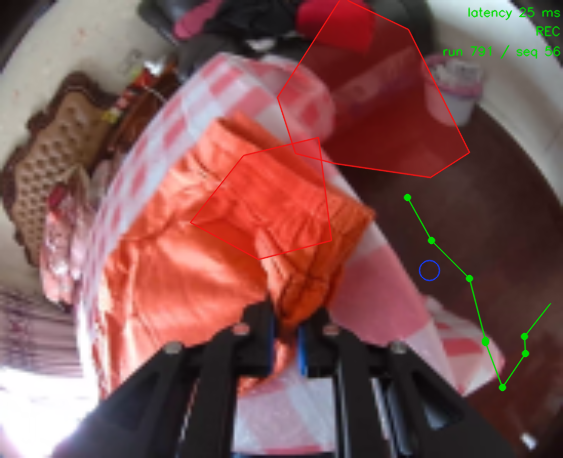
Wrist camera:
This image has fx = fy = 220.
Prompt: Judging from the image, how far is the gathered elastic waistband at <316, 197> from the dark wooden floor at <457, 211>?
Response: 69.6 centimetres

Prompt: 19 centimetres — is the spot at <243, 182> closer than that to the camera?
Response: Yes

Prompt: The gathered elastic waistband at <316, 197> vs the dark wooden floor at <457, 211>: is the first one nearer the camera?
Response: Yes

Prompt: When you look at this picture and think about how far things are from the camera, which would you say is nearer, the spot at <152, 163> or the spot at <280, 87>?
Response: The spot at <152, 163>

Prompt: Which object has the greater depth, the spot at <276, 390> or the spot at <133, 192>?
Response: The spot at <133, 192>

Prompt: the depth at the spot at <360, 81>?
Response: 53.1 centimetres

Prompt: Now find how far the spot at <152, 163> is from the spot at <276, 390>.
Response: 35.5 centimetres

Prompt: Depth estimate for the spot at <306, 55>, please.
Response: 41.6 centimetres

